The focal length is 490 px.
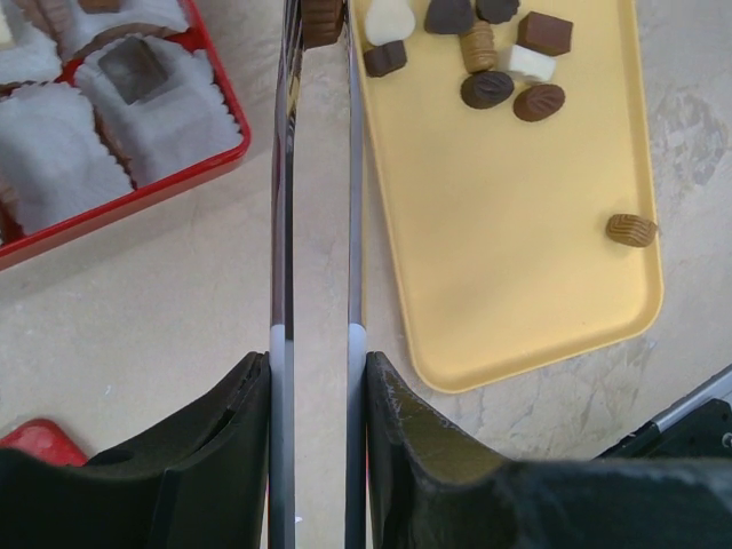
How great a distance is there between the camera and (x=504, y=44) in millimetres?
348

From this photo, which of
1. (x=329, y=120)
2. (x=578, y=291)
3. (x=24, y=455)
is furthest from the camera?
(x=578, y=291)

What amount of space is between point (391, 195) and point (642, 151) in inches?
8.12

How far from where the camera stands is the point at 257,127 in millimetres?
304

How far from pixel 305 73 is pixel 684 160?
31.9 cm

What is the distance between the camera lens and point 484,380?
0.362 meters

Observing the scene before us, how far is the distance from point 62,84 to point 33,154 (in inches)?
1.63

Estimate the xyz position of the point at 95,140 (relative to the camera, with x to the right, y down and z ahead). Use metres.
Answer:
(-0.149, -0.074, 0.263)

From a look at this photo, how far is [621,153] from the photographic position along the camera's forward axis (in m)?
0.388

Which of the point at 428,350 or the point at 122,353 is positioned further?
the point at 428,350

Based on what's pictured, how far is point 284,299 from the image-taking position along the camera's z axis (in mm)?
131

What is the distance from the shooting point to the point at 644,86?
1.295ft

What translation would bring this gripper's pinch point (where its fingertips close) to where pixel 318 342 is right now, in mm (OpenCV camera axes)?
(-18, 19, 180)

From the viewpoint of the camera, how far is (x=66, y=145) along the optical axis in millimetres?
264

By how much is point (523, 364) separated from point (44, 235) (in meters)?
0.320

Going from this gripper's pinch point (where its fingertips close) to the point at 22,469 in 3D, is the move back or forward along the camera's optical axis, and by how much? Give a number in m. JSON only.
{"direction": "back", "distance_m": 0.116}

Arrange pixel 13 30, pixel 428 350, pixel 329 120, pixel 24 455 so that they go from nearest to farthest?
pixel 24 455 → pixel 13 30 → pixel 329 120 → pixel 428 350

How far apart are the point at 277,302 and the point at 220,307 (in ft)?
0.614

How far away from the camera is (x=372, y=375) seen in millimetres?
119

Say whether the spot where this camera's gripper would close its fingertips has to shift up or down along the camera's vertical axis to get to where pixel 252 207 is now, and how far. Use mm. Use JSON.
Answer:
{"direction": "up", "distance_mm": 68}

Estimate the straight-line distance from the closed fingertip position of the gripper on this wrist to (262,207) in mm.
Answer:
182

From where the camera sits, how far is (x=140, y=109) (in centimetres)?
27.7

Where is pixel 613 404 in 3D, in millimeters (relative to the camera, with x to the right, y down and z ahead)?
(204, 107, 412)

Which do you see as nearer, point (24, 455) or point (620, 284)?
point (24, 455)

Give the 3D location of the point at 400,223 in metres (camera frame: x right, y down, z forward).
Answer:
(0.023, -0.034, 0.337)

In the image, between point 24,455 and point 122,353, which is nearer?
point 24,455

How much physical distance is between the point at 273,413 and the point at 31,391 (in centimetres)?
23.9
